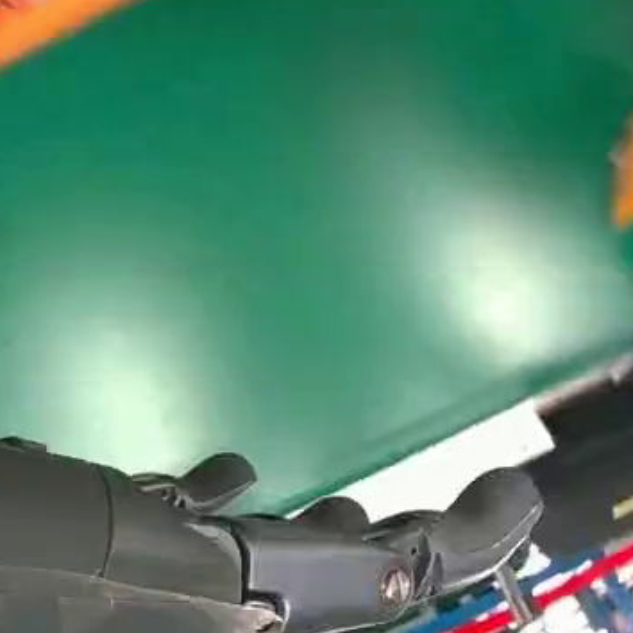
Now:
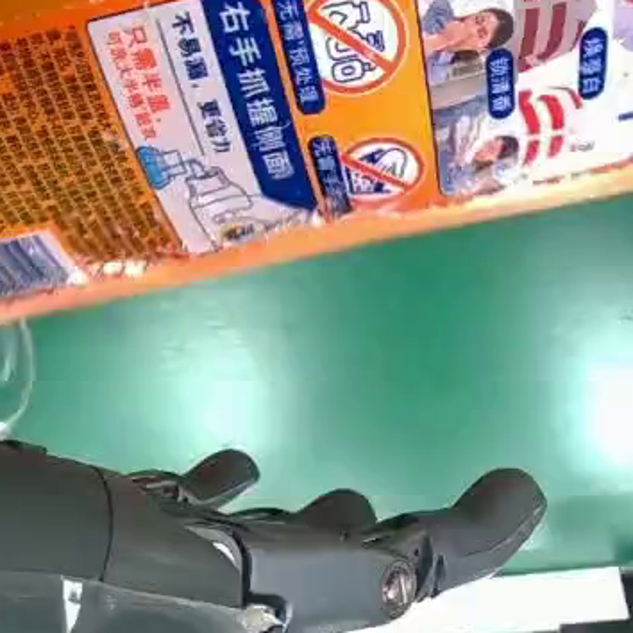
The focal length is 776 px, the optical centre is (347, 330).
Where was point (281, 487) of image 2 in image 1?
[202, 403]
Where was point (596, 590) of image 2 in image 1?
[520, 431]
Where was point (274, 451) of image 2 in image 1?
[182, 358]
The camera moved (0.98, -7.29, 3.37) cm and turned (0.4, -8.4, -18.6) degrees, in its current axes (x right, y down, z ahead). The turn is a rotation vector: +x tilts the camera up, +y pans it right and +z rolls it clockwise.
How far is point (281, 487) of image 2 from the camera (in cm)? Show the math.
Same point in image 1: (202, 403)
Lens distortion: small
Without the rotation = (202, 403) rotated by (-0.4, 8.4, 18.6) degrees = (299, 376)
Parallax in y = 376 − 487 = -111 px
Pixels from centre = 376 − 330 = 46 px
Depth = (focal length × move down − pixels from centre × move ahead) ÷ parallax = (776 × (-7.29) − 46 × 3.37) ÷ (-111) = (-5657.04 − 155.02) ÷ (-111) = -5812.06 ÷ (-111) = 52.4 cm
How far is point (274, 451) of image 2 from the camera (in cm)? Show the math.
Same point in image 1: (182, 358)
Lens distortion: small
Without the rotation = (182, 358) rotated by (-0.4, 8.4, 18.6) degrees = (295, 328)
Parallax in y = 328 − 451 = -123 px
Pixels from centre = 328 − 330 = -2 px
Depth = (focal length × move down − pixels from centre × move ahead) ÷ parallax = (776 × (-7.29) − (-2) × 3.37) ÷ (-123) = (-5657.04 − (-6.74)) ÷ (-123) = -5650.3 ÷ (-123) = 45.9 cm
